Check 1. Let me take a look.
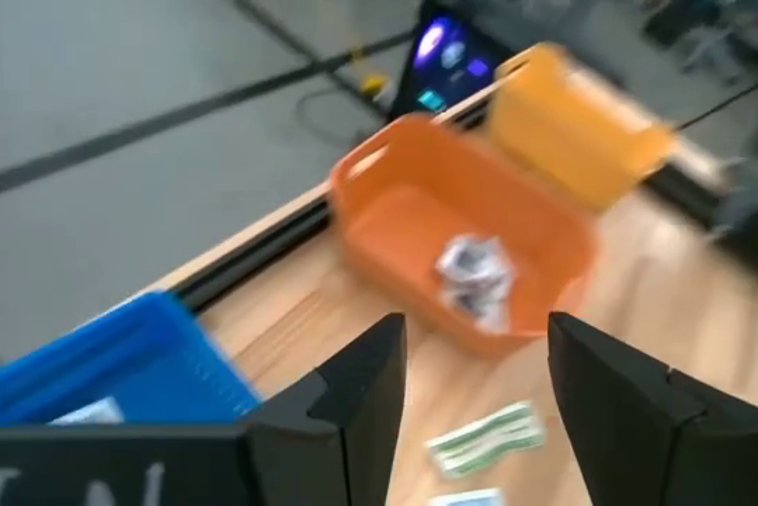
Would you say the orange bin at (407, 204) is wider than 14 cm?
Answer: yes
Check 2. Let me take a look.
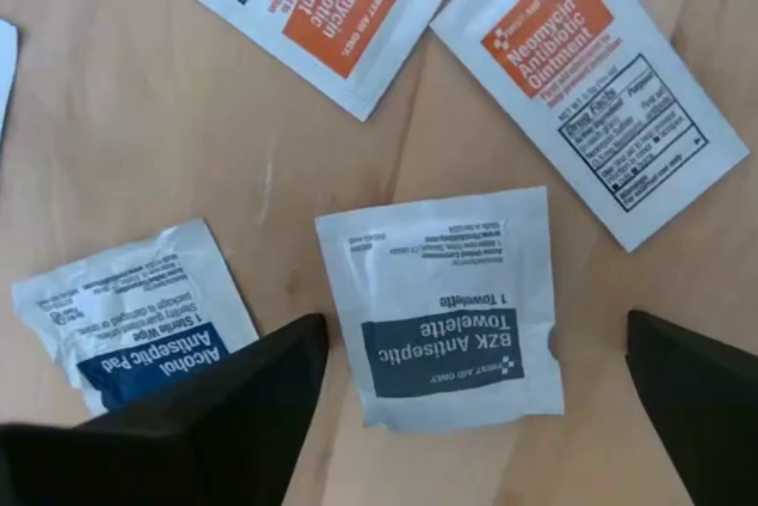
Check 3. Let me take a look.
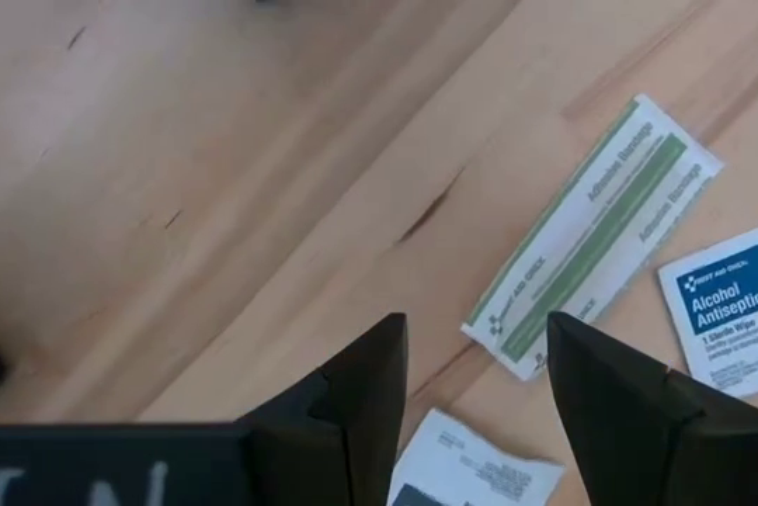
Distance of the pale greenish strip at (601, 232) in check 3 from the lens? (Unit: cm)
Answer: 13.9 cm
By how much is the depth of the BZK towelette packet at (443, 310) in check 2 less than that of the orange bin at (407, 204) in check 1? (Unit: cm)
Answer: 33.1 cm
